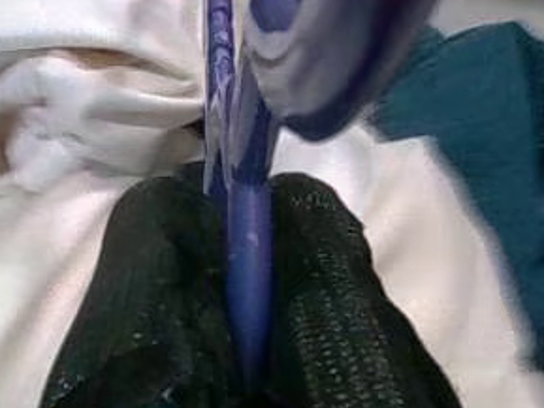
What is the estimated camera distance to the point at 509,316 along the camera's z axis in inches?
8.48

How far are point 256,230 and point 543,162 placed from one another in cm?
24.8

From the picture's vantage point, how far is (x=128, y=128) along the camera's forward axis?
21.3cm

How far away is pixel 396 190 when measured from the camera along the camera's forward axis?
0.210 metres

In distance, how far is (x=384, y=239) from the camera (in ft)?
0.650

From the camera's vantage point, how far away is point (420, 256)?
0.200 metres

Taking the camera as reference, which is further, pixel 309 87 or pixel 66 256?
pixel 66 256

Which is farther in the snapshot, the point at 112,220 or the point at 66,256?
the point at 66,256

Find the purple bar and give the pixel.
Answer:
(240, 111)

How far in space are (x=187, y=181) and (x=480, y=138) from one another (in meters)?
0.221

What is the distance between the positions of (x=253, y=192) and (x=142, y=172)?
14.3cm

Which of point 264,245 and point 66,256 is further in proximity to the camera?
point 66,256

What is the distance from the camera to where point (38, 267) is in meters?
0.185

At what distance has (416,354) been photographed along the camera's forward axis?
67mm

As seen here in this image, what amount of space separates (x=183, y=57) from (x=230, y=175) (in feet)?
0.475

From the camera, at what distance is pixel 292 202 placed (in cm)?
8.0

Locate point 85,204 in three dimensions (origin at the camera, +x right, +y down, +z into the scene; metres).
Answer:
(-0.050, 0.000, 0.200)

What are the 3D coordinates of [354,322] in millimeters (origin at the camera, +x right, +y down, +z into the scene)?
(7, 10, 66)
